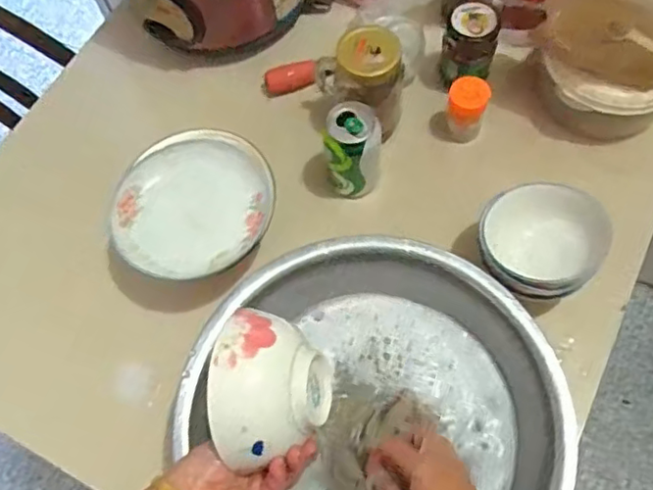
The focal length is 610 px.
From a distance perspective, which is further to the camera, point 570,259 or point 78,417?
point 78,417

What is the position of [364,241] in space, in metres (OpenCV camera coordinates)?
(0.038, -0.003, 0.607)

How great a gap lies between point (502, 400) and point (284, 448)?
26.5cm

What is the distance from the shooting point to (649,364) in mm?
1249

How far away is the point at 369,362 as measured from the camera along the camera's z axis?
25.30 inches

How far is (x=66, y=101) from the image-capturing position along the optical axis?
0.863m

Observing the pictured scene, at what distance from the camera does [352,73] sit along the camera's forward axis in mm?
677

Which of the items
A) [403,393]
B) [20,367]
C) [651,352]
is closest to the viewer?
[403,393]

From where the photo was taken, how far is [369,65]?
2.226 feet

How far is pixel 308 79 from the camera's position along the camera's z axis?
0.826 metres

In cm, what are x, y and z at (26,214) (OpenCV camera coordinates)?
(-42.3, -4.4, 86.4)

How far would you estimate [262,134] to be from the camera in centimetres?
84.8

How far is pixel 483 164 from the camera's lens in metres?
0.793

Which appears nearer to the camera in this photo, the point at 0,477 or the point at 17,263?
the point at 17,263

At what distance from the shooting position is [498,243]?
0.678m

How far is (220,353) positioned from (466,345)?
297 mm

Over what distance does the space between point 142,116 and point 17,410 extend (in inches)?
17.80

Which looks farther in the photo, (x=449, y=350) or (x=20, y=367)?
(x=20, y=367)

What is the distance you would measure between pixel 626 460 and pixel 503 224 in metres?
0.749

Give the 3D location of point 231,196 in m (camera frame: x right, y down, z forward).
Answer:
(-0.104, -0.053, 0.673)

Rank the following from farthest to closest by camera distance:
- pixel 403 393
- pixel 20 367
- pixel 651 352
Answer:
pixel 651 352
pixel 20 367
pixel 403 393

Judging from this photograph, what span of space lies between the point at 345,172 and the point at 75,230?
44.1 cm

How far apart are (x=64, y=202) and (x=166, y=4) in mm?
324
